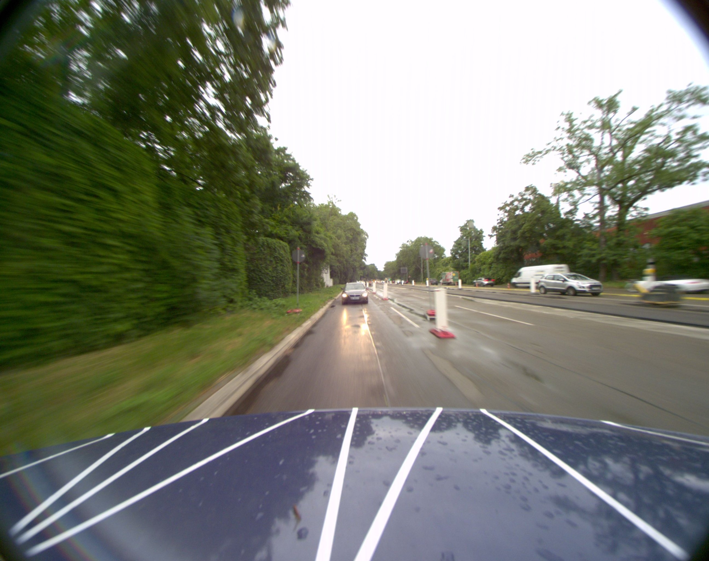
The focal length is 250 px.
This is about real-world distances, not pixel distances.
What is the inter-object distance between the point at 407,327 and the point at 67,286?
8.05 m

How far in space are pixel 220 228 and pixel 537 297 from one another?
19.7 metres

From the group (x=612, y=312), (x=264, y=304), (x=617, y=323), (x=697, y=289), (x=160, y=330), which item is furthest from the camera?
(x=697, y=289)

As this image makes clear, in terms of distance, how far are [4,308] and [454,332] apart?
355 inches

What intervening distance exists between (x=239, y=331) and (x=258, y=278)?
10.1 meters

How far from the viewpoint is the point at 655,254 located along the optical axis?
64.8 feet

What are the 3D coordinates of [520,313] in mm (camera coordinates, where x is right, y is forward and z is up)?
(7203, 10912, -1304)

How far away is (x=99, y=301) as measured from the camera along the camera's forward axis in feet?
14.8

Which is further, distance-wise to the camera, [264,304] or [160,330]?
[264,304]

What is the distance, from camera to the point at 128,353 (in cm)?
489

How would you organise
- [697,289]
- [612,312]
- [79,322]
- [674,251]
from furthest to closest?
1. [674,251]
2. [697,289]
3. [612,312]
4. [79,322]

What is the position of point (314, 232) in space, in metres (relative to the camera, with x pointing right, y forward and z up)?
(-3.77, 22.57, 4.60)

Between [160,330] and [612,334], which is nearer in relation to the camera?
[160,330]

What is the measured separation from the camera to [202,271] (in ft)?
20.6

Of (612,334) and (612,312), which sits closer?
(612,334)

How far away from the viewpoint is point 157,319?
5.73m

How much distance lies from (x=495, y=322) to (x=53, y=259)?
11292 millimetres

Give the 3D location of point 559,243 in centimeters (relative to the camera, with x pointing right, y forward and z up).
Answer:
(2261, 2768, 437)

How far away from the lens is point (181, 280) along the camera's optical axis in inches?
236

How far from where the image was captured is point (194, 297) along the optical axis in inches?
236

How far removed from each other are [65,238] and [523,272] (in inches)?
1423

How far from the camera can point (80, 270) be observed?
14.0 ft

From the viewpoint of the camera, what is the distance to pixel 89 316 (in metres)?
4.36
